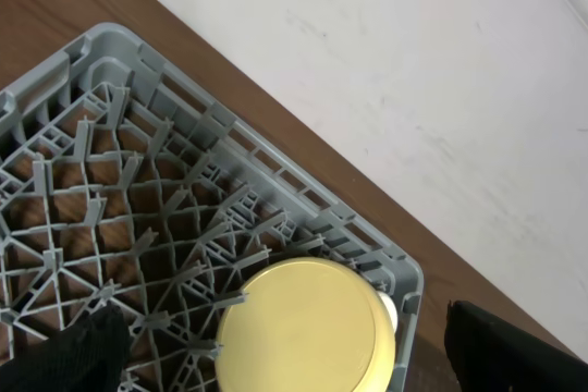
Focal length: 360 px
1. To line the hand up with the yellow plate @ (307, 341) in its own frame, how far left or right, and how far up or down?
Right: 0.024 meters and down: 0.197 meters.
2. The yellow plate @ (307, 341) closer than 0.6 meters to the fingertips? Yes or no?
Yes.
